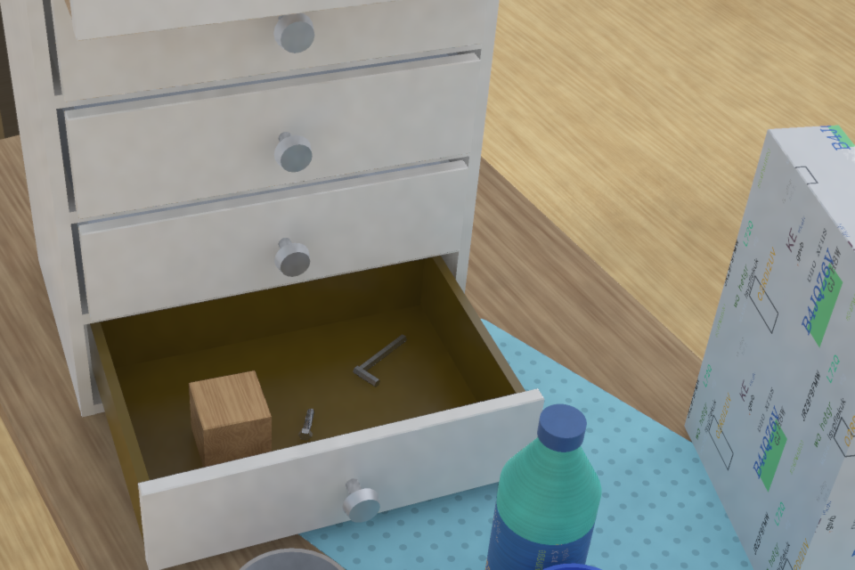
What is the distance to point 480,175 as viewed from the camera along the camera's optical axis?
1391 millimetres

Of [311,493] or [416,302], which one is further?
[416,302]

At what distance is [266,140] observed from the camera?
0.968 metres

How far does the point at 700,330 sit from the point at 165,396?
1.274 metres

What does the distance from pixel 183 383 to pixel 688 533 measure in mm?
427

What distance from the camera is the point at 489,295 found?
1.243 m

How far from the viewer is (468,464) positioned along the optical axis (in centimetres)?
102.0

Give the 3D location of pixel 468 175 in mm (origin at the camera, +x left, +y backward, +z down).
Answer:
(-34, -1079, -89)

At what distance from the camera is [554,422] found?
0.838 m

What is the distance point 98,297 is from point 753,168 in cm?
180.0

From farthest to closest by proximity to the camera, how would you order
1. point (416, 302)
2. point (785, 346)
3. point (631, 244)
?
point (631, 244)
point (416, 302)
point (785, 346)

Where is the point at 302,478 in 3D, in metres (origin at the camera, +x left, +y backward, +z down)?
(0.090, -0.956, 0.139)

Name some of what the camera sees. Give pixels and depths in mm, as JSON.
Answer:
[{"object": "block", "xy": [230, 419], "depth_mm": 1006}, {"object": "hex key", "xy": [376, 360], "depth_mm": 1135}]

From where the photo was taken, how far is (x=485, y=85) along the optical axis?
1028 millimetres

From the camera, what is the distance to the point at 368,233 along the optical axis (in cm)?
106.2

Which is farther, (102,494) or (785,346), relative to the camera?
(102,494)

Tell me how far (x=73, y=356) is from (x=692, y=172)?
1702mm

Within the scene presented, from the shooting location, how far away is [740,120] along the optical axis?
268.7cm
